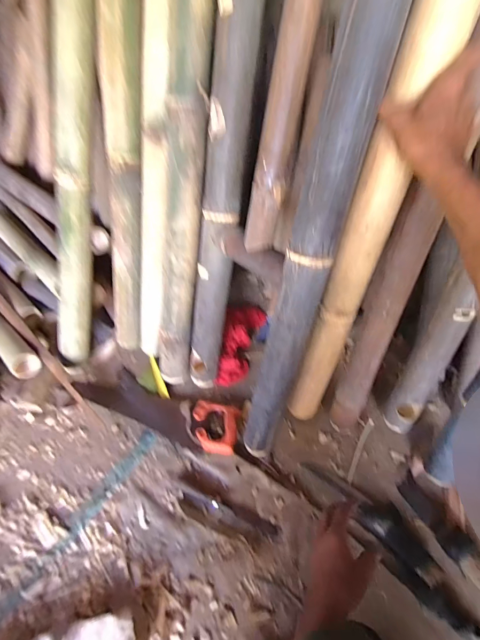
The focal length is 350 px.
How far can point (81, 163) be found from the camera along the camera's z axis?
0.717m

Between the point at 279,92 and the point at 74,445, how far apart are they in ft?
2.751

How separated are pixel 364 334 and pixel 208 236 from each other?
353 millimetres

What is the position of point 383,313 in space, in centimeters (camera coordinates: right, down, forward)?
(25.3, -1.1, 61.3)

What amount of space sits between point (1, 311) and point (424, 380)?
1044 mm

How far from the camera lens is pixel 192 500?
2.383 feet

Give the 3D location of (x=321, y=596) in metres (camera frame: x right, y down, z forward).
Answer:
(0.107, 0.364, 0.456)

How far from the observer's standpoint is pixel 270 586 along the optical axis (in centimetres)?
62.8

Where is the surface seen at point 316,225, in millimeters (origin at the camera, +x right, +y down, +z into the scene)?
(103, -128, 468)

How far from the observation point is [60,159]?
0.701m

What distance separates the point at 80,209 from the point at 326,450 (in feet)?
2.479

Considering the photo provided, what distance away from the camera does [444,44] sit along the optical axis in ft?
1.244

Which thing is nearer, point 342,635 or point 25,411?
point 342,635

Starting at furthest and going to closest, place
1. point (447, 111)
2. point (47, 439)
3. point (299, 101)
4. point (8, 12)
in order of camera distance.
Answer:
1. point (8, 12)
2. point (47, 439)
3. point (299, 101)
4. point (447, 111)

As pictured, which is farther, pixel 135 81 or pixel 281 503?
pixel 281 503

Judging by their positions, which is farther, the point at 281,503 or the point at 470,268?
the point at 281,503

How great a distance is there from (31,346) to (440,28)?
986 millimetres

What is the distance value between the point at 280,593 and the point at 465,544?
342mm

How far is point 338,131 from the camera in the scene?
16.24 inches

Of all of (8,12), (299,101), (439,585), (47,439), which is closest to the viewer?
(299,101)

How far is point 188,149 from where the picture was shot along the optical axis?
2.062 feet

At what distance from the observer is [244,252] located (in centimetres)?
61.5

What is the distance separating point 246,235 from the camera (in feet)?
1.972
